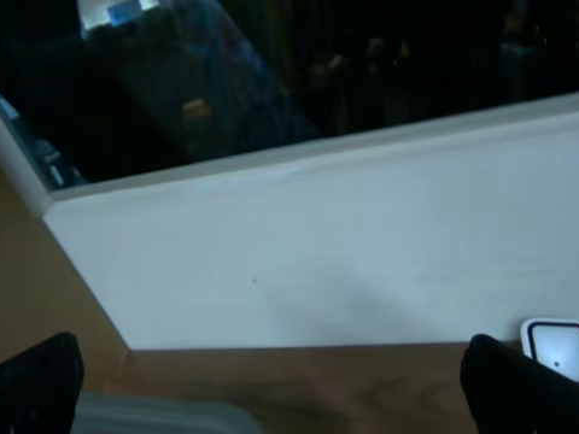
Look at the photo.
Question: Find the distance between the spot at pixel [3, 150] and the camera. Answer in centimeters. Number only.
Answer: 61.5

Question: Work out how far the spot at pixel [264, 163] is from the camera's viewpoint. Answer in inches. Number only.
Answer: 22.5

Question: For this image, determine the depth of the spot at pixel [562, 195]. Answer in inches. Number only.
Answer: 20.0

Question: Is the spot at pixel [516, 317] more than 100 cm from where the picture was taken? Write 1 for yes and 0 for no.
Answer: 0

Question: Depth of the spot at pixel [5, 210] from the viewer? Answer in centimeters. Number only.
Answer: 60.4

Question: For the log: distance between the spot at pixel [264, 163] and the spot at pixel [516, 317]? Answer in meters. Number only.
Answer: 0.459

